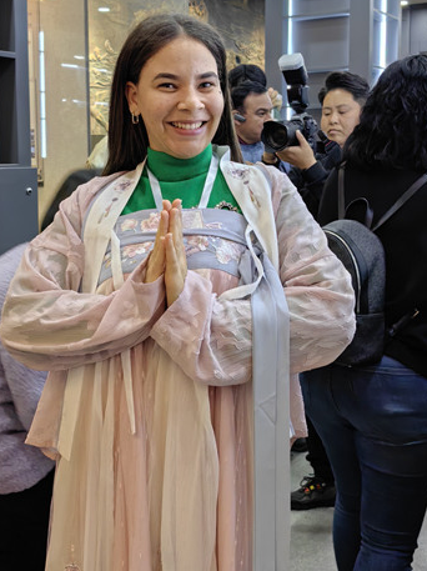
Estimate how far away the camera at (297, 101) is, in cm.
270.0
